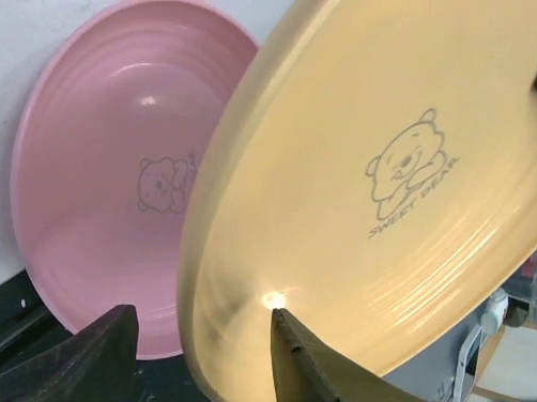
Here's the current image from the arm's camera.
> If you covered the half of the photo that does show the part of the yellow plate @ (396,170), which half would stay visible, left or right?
Left
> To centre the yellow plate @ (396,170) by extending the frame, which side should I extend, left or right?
Right
